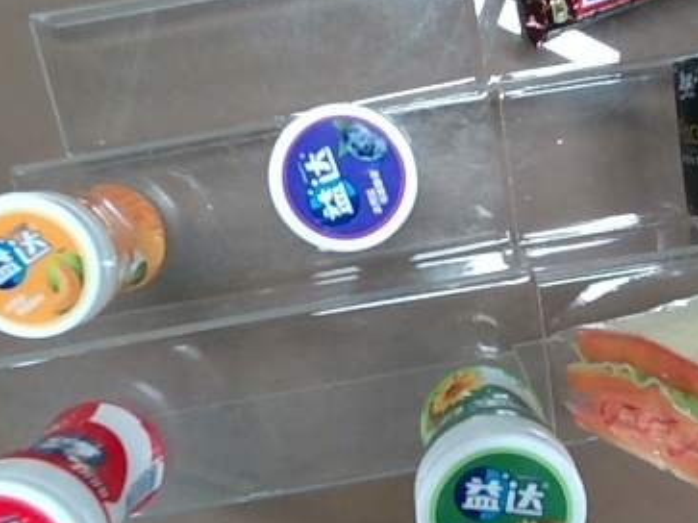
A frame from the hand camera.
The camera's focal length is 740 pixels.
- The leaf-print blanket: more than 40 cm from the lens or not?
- Leaf-print blanket not found.
- Where in the image can you see the green gum?
- (498, 495)
- Answer this for the image: pixel (514, 489) closer to the camera than pixel (254, 472)?
- Yes.
- how far away is pixel (237, 202) from the camera in this shot
- 45.5 cm.
